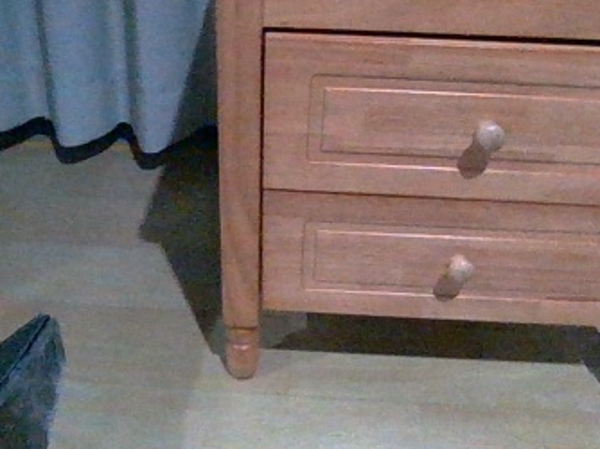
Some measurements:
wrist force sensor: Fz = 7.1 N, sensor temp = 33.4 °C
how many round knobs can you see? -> Two knobs
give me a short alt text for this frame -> Wooden drawer unit on a light floor beside a bluish curtain.
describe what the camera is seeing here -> The lower part of a wooden chest of drawers with round knobs stands on a pale floor, with a bluish-grey curtain hanging to its left.
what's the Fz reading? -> 7.1 N
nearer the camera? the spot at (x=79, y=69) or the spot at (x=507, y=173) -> The spot at (x=507, y=173).
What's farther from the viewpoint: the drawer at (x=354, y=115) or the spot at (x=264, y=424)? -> The spot at (x=264, y=424).
